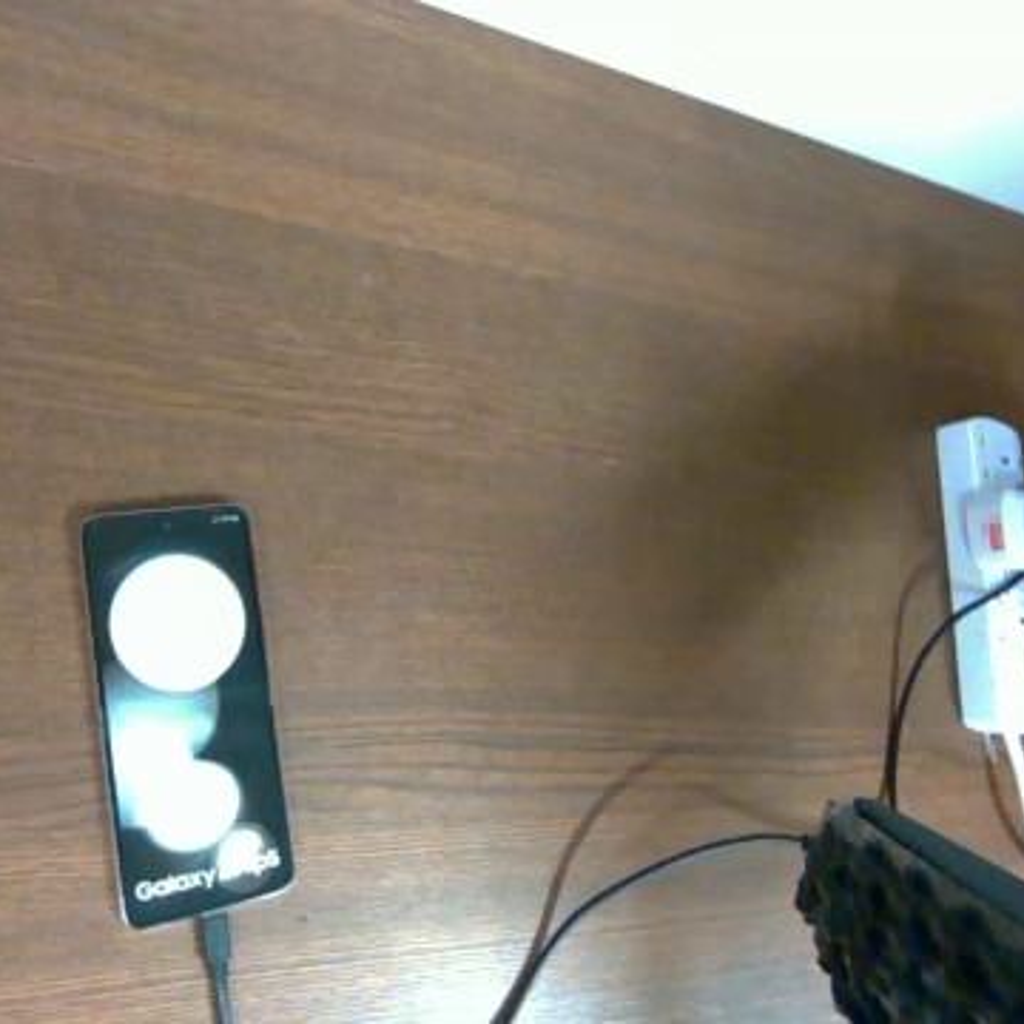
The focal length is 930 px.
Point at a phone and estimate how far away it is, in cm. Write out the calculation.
Pixel: (166, 556)
Opposite edges: (166, 510), (210, 908)
Size in the image = √((210 − 166)² + (908 − 510)²) = 400 px
Physical size ≈ 16.5 cm
Distance from the camera = focal length × physical size / size in the image = 930 × 16.5 / 400 = 38.4 cm
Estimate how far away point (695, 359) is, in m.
0.551
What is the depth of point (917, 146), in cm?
64.6
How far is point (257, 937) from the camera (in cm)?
38.6
